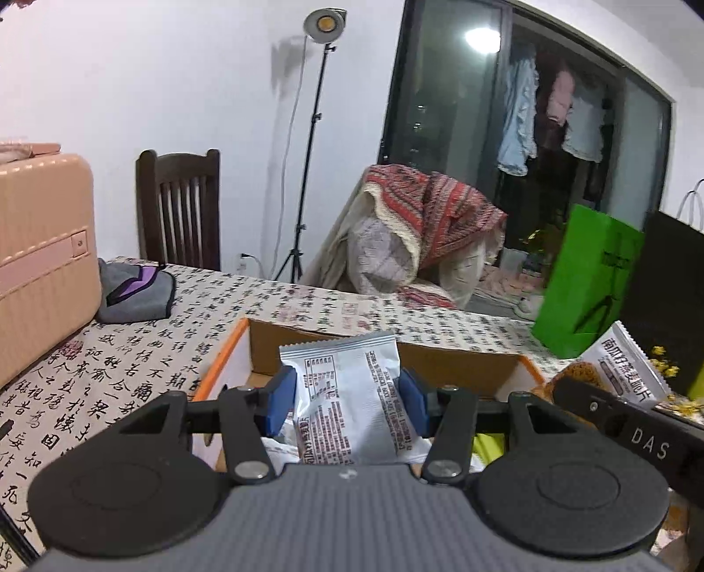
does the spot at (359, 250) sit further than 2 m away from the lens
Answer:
nope
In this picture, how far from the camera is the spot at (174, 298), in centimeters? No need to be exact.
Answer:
47 cm
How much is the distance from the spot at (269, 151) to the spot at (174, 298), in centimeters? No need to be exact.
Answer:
137 cm
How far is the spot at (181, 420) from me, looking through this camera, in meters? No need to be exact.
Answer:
0.08 m
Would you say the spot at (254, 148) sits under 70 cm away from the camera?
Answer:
nope
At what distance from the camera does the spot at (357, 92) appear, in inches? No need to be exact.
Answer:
60 in
